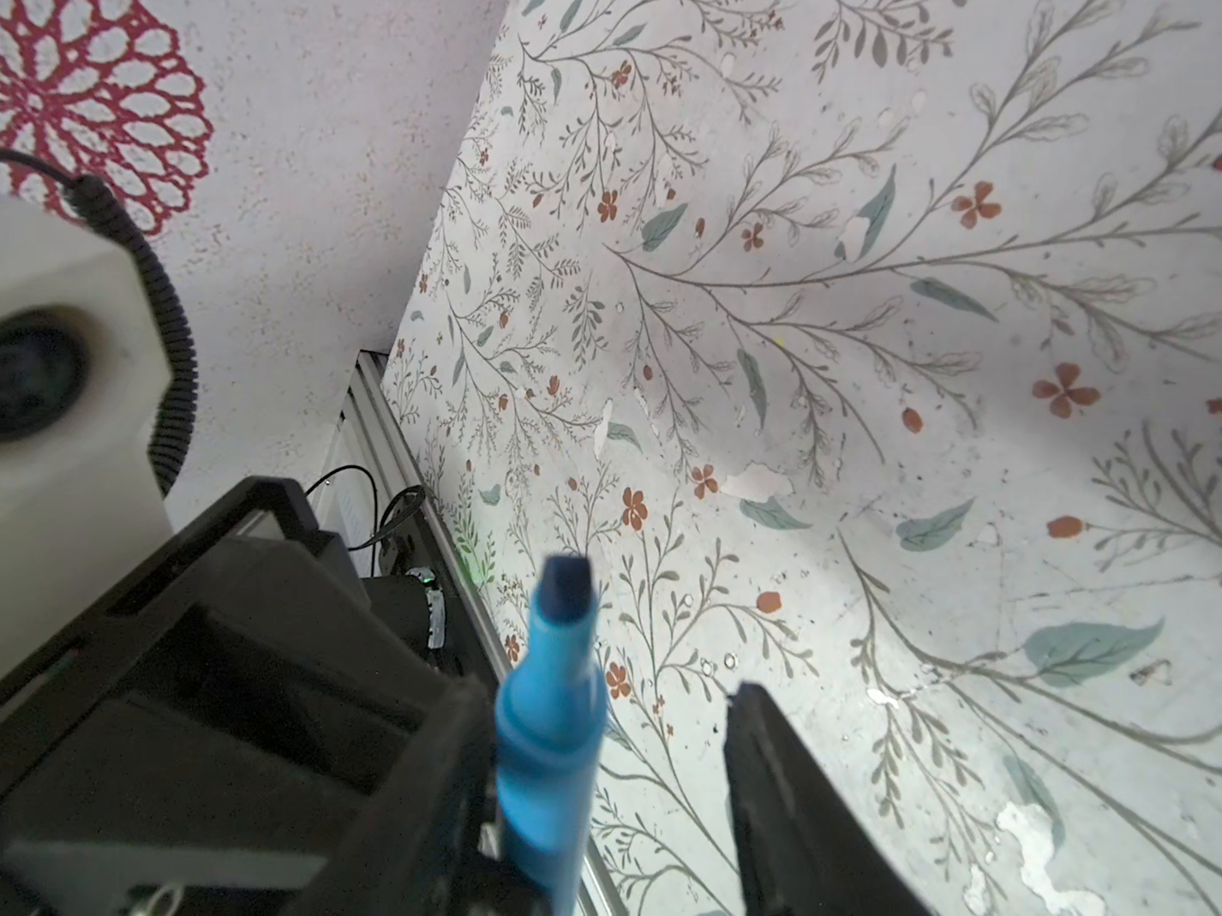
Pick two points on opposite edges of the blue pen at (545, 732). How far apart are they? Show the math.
Real span ≈ 1.4 cm
Endpoints: (496, 725), (601, 741)
Span in the image = √((601 - 496)² + (741 - 725)²) = 106 px
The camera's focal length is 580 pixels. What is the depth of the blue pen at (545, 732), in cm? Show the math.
Distance = focal length · real span / span in the image = 580 · 1.4 / 106 = 7.7 cm
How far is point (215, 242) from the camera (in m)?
0.51
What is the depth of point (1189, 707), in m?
0.14
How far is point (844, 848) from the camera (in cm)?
6.1
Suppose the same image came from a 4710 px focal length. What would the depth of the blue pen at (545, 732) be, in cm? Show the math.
Distance = focal length · real span / span in the image = 4710 · 1.4 / 106 = 62.2 cm
